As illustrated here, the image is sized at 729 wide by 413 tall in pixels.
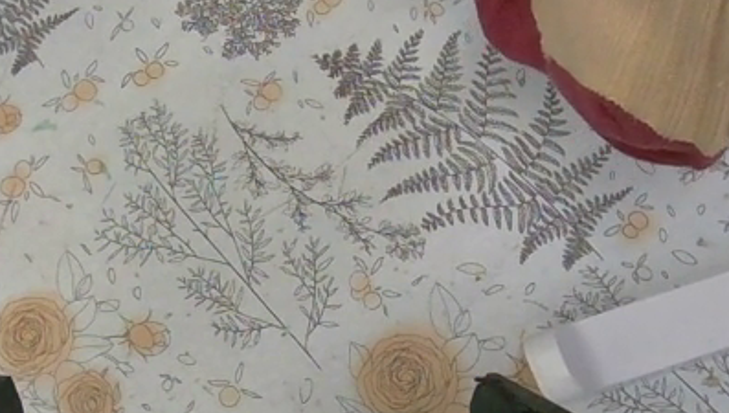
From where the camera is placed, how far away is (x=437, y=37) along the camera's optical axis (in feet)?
1.337

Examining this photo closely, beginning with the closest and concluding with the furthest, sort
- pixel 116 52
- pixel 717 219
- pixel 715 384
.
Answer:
pixel 715 384 → pixel 717 219 → pixel 116 52

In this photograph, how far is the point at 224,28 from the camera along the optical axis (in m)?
0.409

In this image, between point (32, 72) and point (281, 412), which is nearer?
point (281, 412)

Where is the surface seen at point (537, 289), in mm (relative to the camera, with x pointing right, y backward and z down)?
(74, -361, 37)

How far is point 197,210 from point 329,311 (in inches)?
3.13

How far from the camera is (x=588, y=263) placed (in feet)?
1.201

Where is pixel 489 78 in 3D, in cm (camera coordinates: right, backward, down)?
(5.7, -40.0, -6.0)

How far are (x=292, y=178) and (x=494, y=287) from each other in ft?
0.343

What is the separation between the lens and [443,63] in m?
0.402

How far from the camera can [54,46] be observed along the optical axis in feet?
1.325

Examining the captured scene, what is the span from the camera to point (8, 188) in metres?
0.374

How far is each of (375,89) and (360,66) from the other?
1.4 centimetres

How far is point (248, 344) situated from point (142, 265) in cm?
6.4

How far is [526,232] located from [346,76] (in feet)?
0.375

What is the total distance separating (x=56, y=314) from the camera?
35.0 cm

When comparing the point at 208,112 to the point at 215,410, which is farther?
the point at 208,112

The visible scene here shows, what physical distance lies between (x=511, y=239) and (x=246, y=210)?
12.1 centimetres

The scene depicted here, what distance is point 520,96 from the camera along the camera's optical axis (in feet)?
1.300

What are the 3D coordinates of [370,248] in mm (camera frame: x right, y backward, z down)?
(1, -366, 20)

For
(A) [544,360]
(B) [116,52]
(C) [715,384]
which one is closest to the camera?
(A) [544,360]

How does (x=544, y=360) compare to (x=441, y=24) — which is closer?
(x=544, y=360)

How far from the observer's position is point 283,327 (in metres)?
0.351
